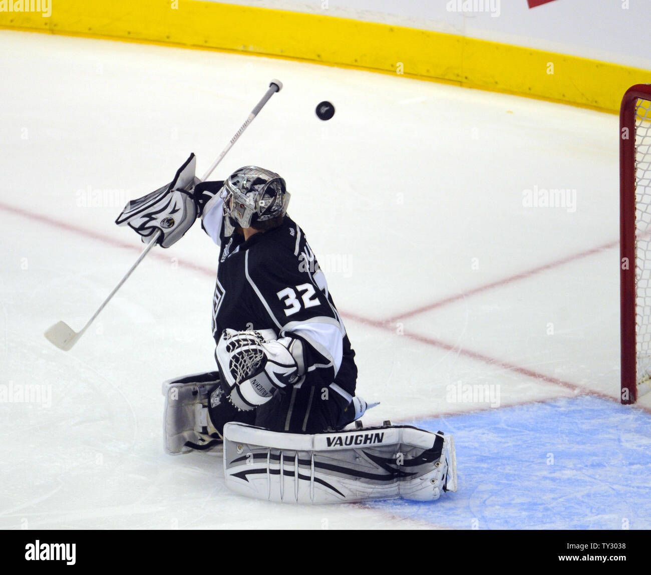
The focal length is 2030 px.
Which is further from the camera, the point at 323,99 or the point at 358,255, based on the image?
the point at 323,99

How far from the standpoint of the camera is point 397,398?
6.96m

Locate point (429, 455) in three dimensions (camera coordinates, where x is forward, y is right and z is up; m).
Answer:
(5.32, 0.27, -0.44)

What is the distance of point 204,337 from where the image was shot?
7.80 metres

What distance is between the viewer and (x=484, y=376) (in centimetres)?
731

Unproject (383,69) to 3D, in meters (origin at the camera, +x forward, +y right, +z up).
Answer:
(15.16, 0.43, 1.63)

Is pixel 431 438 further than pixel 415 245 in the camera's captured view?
No

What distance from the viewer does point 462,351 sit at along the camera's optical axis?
773 centimetres

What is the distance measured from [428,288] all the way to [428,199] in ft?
7.87

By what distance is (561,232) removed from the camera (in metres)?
10.6

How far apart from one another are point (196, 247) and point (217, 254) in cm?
23

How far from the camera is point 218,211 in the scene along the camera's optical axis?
599cm

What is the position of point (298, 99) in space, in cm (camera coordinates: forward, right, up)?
(1389, -19, 129)

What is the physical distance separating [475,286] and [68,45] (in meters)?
6.56

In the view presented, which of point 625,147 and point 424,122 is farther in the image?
point 424,122

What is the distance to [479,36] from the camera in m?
14.4

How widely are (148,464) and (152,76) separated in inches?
337

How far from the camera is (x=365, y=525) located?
5035mm

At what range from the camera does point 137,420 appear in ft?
21.0

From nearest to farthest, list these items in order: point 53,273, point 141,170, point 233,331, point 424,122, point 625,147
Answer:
point 233,331 < point 625,147 < point 53,273 < point 141,170 < point 424,122

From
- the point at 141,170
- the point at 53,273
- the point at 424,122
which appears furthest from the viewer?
the point at 424,122

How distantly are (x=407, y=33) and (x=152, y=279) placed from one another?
6.27 m
